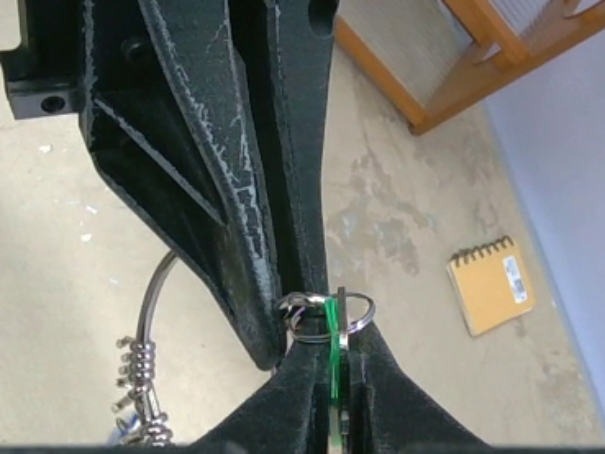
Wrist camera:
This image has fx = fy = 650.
Guess how far the spot at (568, 89) is from the lens. Use centimetres. Return JSON.
=> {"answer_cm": 69.2}
Where along the depth axis is the light green tagged key at (333, 341), counting from the camera? Use centimetres. Return JSON.
=> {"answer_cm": 12.2}
What's the depth to the spot at (150, 133)? Use centimetres. Return JSON.
=> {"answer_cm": 16.4}
Which is at less depth: the spot at (197, 79) or the spot at (168, 331)? Return JSON.
=> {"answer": "spot at (197, 79)"}
Looking at this photo, what's the depth of the spot at (158, 112)? Use centimetres. Return JSON.
=> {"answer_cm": 16.6}
depth from camera for the spot at (300, 376)
Use centimetres. Return JSON.
=> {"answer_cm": 10.3}
Estimate how far from the lens the spot at (86, 238) is. Use centimetres. Return JSON.
=> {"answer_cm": 48.4}
I want to know how far the light green tagged key at (333, 341) is from the spot at (86, 238). Use centimetres. Return JSON.
=> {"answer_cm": 39.7}
